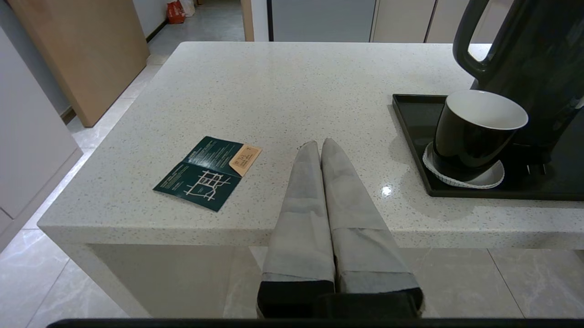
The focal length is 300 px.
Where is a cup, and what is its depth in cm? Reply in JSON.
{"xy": [465, 146], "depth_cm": 35.1}
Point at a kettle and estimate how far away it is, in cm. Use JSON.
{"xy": [530, 69], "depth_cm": 38.0}
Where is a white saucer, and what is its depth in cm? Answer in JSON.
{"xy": [489, 179], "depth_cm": 38.5}
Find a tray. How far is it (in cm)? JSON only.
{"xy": [550, 182], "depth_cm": 39.5}
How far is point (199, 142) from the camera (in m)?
0.46
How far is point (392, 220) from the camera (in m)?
0.36
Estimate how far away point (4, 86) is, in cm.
126.0
